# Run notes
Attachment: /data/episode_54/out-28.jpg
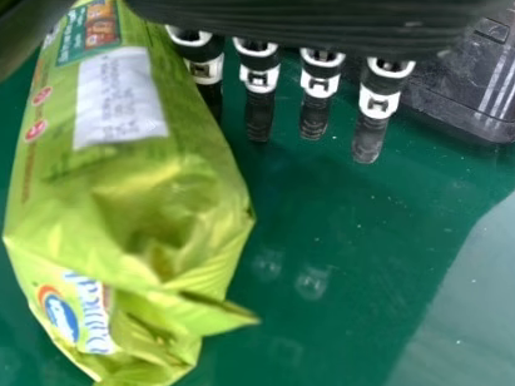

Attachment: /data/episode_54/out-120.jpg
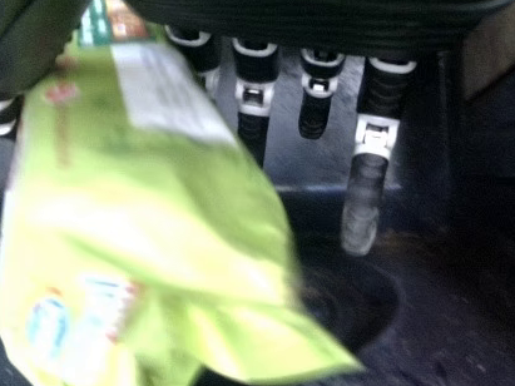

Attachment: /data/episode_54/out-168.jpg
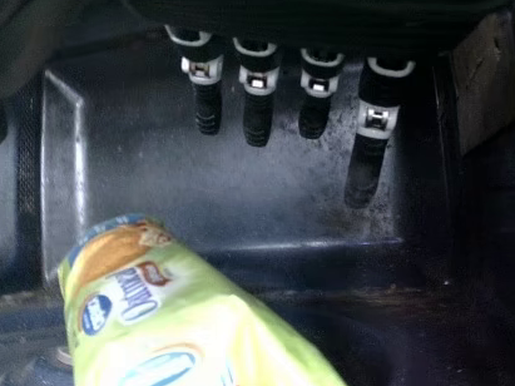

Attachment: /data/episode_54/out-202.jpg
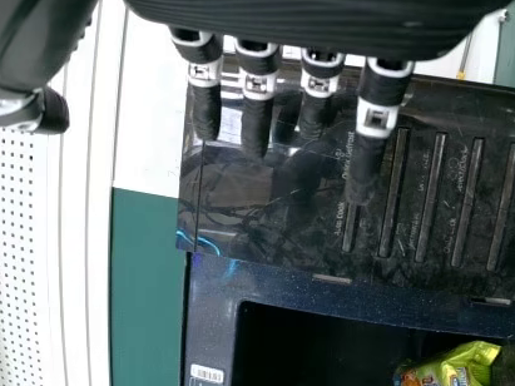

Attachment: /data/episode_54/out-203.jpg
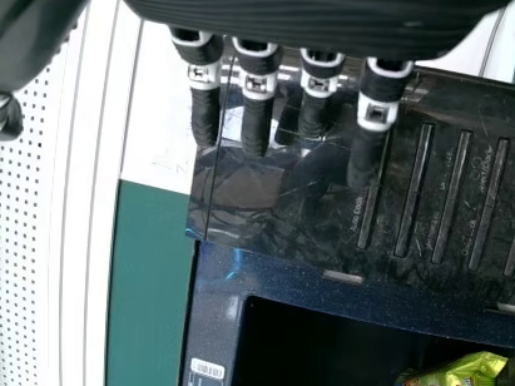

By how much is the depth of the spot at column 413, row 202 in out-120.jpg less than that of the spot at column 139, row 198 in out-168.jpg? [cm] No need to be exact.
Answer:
6
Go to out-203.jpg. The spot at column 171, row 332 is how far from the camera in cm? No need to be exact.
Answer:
82
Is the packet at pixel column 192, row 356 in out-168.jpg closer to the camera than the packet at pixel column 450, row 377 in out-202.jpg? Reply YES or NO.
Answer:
YES
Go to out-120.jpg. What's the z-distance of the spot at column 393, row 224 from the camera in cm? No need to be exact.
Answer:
29
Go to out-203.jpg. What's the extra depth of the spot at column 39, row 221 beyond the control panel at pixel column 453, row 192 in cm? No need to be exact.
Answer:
62
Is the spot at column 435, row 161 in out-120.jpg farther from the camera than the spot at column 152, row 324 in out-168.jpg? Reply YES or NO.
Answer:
YES
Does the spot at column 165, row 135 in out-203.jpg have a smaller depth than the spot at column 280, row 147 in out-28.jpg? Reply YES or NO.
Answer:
NO
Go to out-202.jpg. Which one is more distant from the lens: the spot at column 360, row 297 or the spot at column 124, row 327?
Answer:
spot at column 124, row 327
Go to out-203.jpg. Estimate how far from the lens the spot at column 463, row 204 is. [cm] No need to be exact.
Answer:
21
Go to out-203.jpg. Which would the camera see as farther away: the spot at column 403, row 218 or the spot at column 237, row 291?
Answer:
spot at column 237, row 291
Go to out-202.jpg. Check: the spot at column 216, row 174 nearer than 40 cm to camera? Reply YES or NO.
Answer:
YES
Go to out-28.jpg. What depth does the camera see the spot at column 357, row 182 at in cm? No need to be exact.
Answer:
19
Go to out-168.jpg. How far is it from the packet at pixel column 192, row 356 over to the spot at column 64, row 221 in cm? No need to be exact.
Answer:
31
